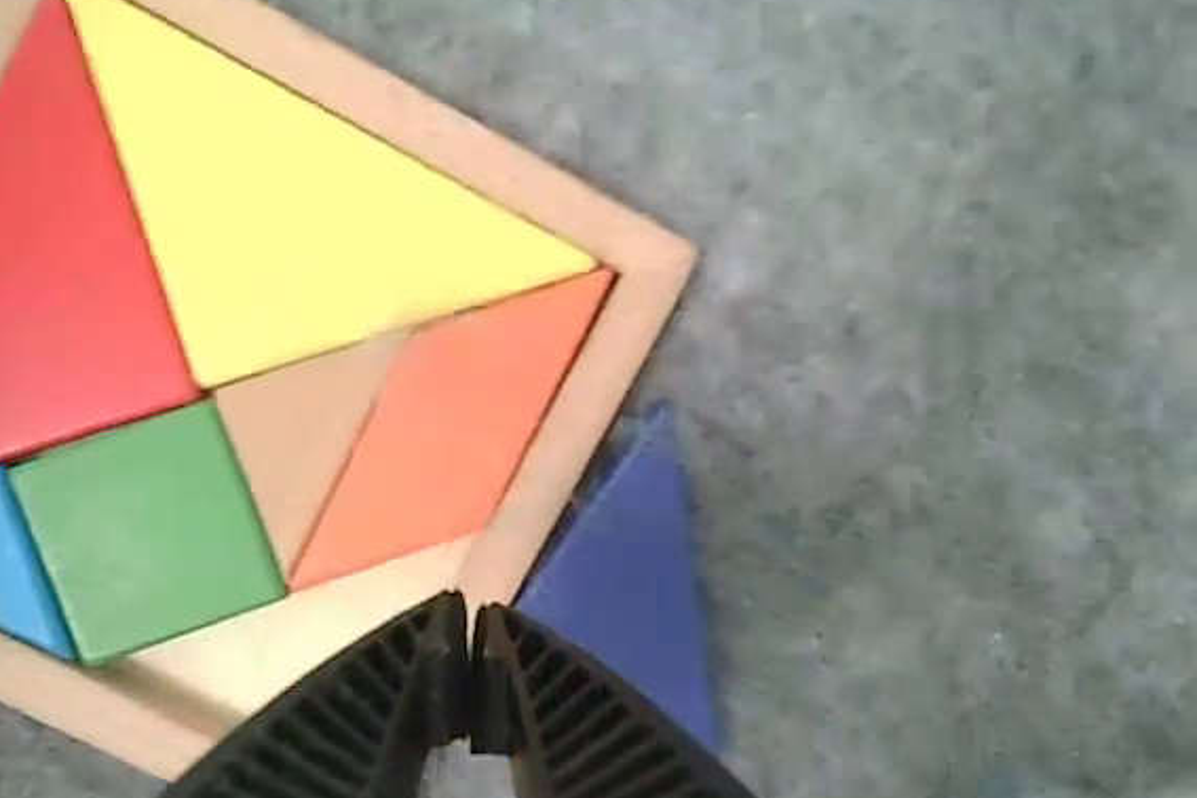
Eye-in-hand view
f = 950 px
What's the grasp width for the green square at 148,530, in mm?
About 35 millimetres

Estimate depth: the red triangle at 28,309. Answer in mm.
About 154 millimetres

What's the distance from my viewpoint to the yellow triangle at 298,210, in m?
About 0.155 metres

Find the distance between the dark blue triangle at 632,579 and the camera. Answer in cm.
About 16.3 centimetres

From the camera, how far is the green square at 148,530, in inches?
About 6.2 inches

